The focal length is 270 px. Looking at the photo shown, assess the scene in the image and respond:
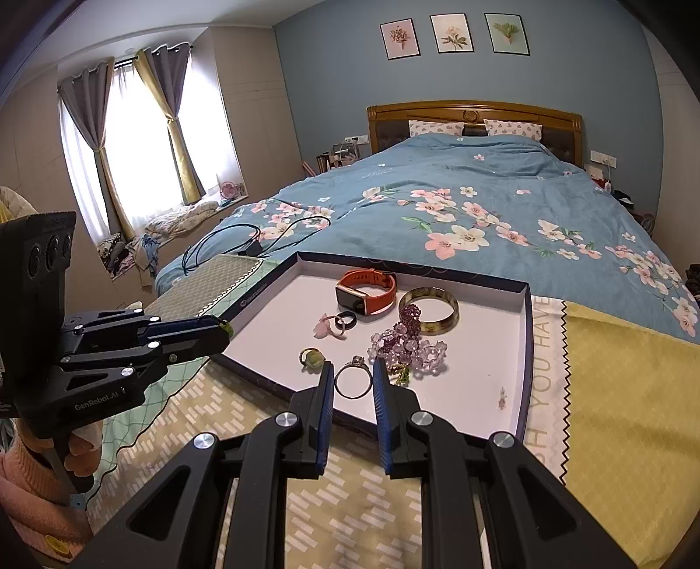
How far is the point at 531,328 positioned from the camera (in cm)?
19.0

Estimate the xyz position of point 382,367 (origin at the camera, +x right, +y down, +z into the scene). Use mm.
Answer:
(13, 28, 115)

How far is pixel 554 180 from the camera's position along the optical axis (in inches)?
37.53

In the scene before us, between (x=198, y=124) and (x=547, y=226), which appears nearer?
(x=547, y=226)

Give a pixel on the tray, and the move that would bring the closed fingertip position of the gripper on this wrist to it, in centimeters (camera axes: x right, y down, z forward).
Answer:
(527, 350), offset (14.3, 0.2, 5.4)

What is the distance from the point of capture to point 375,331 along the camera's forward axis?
0.26 meters

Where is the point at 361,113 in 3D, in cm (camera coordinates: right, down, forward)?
(9.4, -176.5, 205.3)

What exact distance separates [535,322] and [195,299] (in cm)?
46.7

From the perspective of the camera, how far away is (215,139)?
79.30 inches

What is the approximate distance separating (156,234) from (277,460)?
2.35m

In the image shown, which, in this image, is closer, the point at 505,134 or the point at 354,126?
the point at 505,134

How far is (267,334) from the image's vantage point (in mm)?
286

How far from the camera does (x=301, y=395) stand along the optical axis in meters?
0.10

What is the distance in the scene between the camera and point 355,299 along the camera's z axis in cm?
27.9

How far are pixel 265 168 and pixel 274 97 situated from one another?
0.84 metres

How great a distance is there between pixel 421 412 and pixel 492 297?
0.727ft

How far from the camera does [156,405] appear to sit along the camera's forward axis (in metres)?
0.22

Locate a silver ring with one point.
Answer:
[353, 382]

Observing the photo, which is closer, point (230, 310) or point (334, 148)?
point (230, 310)

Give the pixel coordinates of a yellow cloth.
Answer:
(621, 394)
